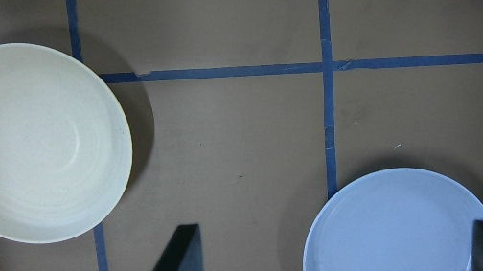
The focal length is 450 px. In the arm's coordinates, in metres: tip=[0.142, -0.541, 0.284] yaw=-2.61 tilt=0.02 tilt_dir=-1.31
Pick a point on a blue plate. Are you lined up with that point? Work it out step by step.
Blue plate: at (399, 238)
Going straight down, the gripper lands at: (312, 104)
Error right in the picture ≈ 0.088 m
Error up in the picture ≈ -0.146 m
Picture right, in the arm's axes = (cos(yaw), sin(yaw)) = (cos(-2.61), sin(-2.61)) = (-0.862, -0.507)
Picture up, in the arm's axes = (-sin(yaw), cos(yaw)) = (0.507, -0.862)
Move = error right × picture right + error up × picture up = 0.088 × (-0.862, -0.507) + (-0.146) × (0.507, -0.862) = (-0.150, 0.081) m
New position = tip + move = (0.142, -0.541) + (-0.150, 0.081) = (-0.008, -0.460) m
Distance to move = √((-0.150)² + 0.081²) = 0.170 m
Lined up (within 0.02 m)? 0.170 ≥ 0.02, so no
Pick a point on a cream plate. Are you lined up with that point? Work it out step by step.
Cream plate: at (51, 143)
Going straight down, the gripper lands at: (312, 104)
Error right in the picture ≈ -0.264 m
Error up in the picture ≈ -0.033 m
Picture right, in the arm's axes = (cos(yaw), sin(yaw)) = (cos(-2.61), sin(-2.61)) = (-0.862, -0.507)
Picture up, in the arm's axes = (-sin(yaw), cos(yaw)) = (0.507, -0.862)
Move = error right × picture right + error up × picture up = -0.264 × (-0.862, -0.507) + (-0.033) × (0.507, -0.862) = (0.211, 0.162) m
New position = tip + move = (0.142, -0.541) + (0.211, 0.162) = (0.353, -0.379) m
Distance to move = √(0.211² + 0.162²) = 0.266 m
Lined up (within 0.02 m)? 0.266 ≥ 0.02, so no
